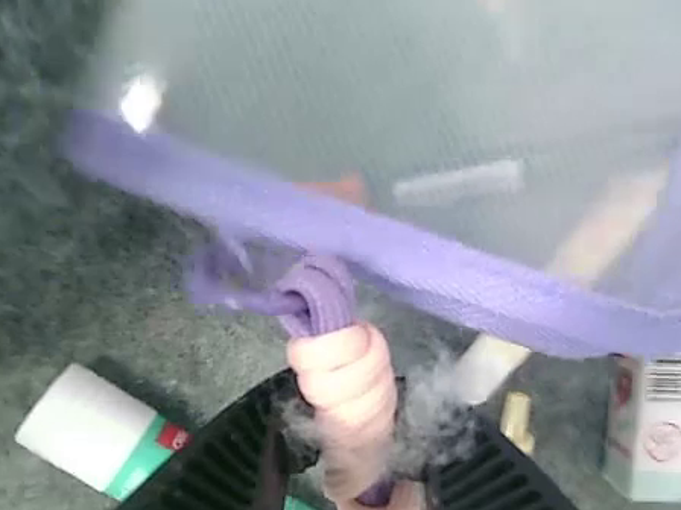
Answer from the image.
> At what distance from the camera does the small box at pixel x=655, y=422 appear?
about 16.0 cm
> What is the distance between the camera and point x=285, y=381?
about 12.2 cm
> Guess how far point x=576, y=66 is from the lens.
about 16.7 cm
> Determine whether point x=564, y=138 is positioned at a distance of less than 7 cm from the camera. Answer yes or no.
no
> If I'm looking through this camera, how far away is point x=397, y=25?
about 16.3 cm
